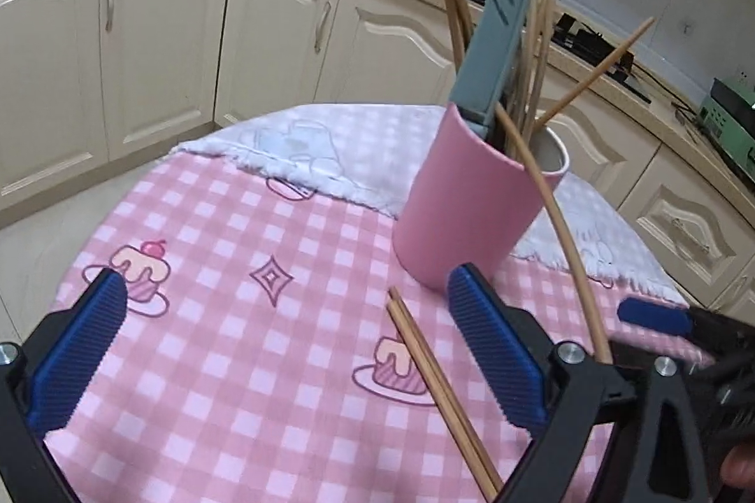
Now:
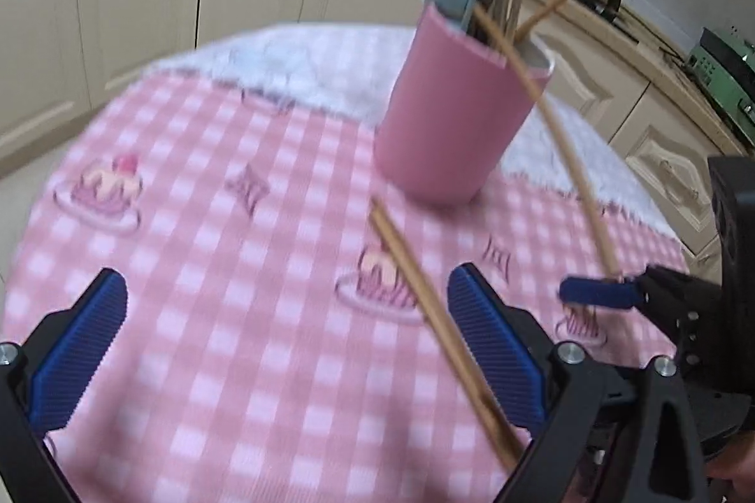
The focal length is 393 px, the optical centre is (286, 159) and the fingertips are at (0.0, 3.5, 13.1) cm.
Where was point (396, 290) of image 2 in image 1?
[409, 376]
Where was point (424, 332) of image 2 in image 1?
[433, 415]
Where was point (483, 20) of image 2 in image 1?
[502, 118]
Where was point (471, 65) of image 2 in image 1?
[490, 165]
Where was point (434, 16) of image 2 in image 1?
[457, 118]
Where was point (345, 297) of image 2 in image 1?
[361, 384]
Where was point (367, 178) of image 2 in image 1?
[386, 268]
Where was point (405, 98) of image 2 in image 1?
[425, 193]
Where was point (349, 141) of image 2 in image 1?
[369, 230]
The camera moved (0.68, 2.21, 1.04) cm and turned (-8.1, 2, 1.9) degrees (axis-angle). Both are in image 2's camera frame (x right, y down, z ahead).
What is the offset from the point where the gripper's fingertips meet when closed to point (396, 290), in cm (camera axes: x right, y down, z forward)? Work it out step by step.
Match in image 1: (409, 376)
Lens distortion: too large to triangulate
Depth ≈ 19.1 cm
Right of the camera ≈ 5.8 cm
Down from the camera ≈ 6.8 cm
From the fingertips = (right, down, depth) - fingertips = (5.8, 6.8, 19.1) - (0.0, 3.5, 13.1) = (5.8, 3.3, 6.0) cm
Between the fingers? no
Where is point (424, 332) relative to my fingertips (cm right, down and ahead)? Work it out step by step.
Match in image 1: (433, 415)
Lens distortion: too large to triangulate
Depth ≈ 17.5 cm
Right of the camera ≈ 6.9 cm
Down from the camera ≈ 8.7 cm
From the fingertips = (right, down, depth) - fingertips = (6.9, 8.7, 17.5) - (0.0, 3.5, 13.1) = (6.9, 5.2, 4.4) cm
Between the fingers? no
